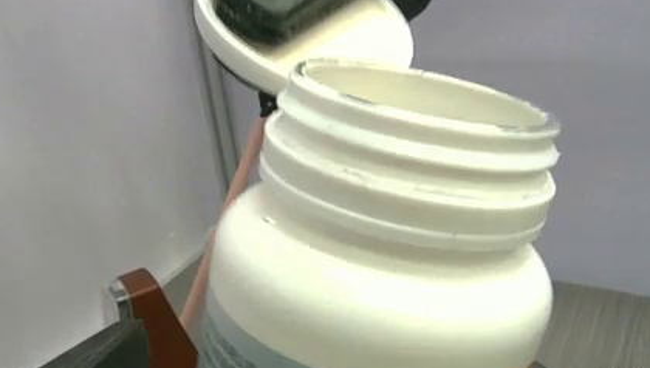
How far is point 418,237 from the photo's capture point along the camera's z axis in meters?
0.081

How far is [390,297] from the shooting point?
81mm

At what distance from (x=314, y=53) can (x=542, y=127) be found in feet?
0.153

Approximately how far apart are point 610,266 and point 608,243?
1.19 inches

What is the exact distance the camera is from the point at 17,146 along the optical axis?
2.295ft

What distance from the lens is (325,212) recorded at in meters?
0.083

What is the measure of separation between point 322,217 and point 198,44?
34.90 inches

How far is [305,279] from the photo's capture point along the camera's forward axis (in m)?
0.083

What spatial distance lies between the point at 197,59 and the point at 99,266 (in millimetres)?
316

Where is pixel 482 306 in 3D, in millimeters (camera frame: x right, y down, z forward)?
(20, 16, 84)

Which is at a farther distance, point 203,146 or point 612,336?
point 203,146

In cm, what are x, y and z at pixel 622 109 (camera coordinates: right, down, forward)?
(30.7, -7.6, 70.5)

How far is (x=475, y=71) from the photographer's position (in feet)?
2.495

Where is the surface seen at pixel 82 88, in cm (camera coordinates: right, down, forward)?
(-27.6, -10.7, 76.7)

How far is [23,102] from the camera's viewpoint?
703mm

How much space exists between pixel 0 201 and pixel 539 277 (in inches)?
27.42

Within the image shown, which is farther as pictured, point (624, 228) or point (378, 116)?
point (624, 228)

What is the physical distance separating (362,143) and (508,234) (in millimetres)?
22

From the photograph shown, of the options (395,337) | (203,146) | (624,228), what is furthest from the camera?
(203,146)

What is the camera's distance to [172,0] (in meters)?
0.886

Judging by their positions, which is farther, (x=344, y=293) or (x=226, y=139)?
(x=226, y=139)

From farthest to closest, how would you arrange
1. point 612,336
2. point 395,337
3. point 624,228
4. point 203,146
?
point 203,146 → point 624,228 → point 612,336 → point 395,337

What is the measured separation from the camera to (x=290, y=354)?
0.083 metres
